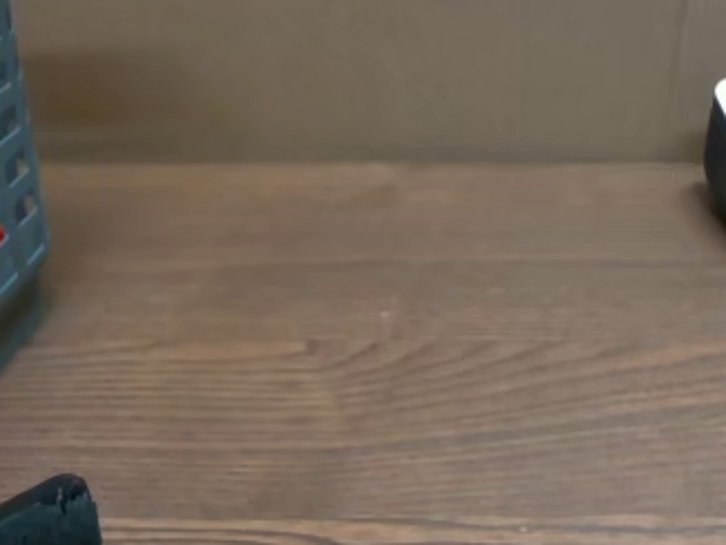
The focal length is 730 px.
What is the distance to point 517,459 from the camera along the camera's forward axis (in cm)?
32.5

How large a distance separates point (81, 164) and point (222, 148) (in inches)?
5.11

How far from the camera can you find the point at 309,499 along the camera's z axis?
31.7 cm

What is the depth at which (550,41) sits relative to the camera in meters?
0.56

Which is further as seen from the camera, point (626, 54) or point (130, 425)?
point (626, 54)

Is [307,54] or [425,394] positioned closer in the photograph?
[425,394]

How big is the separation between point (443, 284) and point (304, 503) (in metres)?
0.18

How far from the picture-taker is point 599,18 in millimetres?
547

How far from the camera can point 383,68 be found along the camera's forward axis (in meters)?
0.60

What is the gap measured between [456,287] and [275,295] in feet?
0.36

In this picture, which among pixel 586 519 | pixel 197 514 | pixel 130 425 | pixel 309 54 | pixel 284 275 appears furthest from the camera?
pixel 309 54

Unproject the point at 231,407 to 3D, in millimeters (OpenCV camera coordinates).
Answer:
(-63, 67, 371)

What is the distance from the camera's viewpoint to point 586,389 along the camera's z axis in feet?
1.17

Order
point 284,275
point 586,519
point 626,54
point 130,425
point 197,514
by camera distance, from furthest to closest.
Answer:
point 626,54, point 284,275, point 130,425, point 197,514, point 586,519

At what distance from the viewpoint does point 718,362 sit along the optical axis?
0.37 meters

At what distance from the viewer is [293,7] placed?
0.59 meters

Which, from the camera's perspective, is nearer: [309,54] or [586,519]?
[586,519]

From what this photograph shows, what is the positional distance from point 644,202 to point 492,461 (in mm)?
294

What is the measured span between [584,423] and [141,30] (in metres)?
0.48

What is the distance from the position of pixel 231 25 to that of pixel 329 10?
8.2 centimetres

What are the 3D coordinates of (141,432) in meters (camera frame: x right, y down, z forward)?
(-0.103, 0.076, 0.363)

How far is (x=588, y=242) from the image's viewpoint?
48.4 cm

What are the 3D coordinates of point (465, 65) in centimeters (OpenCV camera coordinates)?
(8.5, -16.9, 58.5)
